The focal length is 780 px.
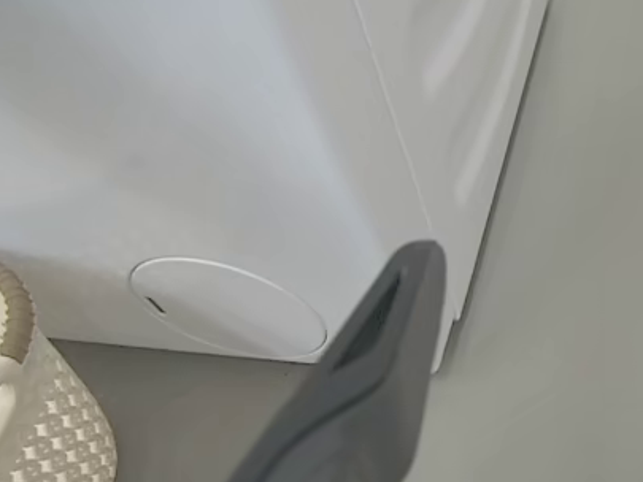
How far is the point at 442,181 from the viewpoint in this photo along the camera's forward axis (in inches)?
16.91

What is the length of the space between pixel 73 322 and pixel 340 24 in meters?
0.305

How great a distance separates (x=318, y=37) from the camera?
294 mm

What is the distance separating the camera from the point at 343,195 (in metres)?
0.341

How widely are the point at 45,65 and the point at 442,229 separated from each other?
0.204 metres

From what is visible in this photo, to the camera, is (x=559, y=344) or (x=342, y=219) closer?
(x=342, y=219)

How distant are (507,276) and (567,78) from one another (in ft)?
0.631

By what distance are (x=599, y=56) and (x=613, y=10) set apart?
6.3 centimetres

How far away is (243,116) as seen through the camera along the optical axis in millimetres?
318

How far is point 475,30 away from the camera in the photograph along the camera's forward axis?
1.498 feet

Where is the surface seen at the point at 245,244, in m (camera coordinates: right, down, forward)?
(-0.034, 0.001, 0.398)

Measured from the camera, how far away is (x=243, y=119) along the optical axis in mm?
319

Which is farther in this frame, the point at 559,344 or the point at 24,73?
the point at 559,344

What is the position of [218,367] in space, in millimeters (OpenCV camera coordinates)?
(-59, 77, 541)

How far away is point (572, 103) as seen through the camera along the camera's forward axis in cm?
57.4

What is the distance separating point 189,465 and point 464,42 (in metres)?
0.290

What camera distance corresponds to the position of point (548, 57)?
2.010 feet

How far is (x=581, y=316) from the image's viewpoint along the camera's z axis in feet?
1.528

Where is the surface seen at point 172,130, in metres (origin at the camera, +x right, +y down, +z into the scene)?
(-0.057, -0.045, 0.340)

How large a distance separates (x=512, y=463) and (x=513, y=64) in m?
0.273
